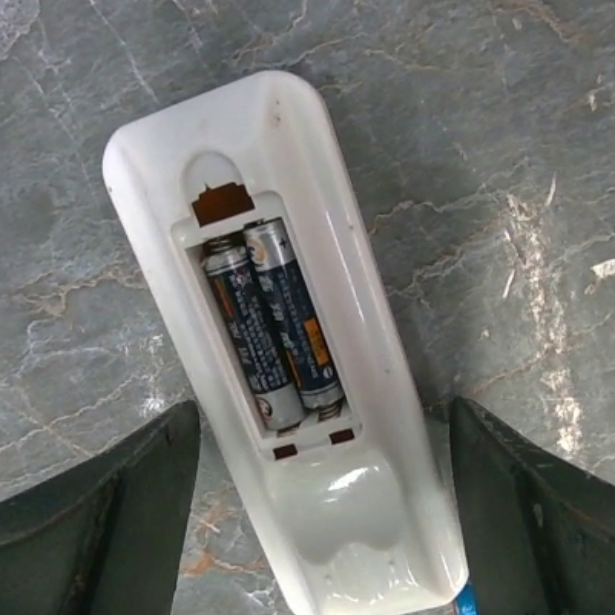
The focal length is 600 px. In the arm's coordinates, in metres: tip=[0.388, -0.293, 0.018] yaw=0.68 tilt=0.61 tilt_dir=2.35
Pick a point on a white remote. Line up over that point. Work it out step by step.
White remote: pixel (361, 546)
Going straight down, the gripper lands at: (322, 418)
Error right in the picture ~ 0.011 m
Error up in the picture ~ -0.027 m
Picture right, in the arm's axes = (cos(yaw), sin(yaw)) = (cos(0.68), sin(0.68)) = (0.778, 0.629)
Picture up, in the arm's axes = (-sin(yaw), cos(yaw)) = (-0.629, 0.778)
Move = error right * picture right + error up * picture up = 0.011 * (0.778, 0.629) + (-0.027) * (-0.629, 0.778) = (0.026, -0.014) m
New position = tip + move = (0.388, -0.293) + (0.026, -0.014) = (0.414, -0.307) m
Distance to move = sqrt(0.026**2 + (-0.014)**2) = 0.030 m
Lined up before moving (within 0.02 m)? 0.030 >= 0.02, so no
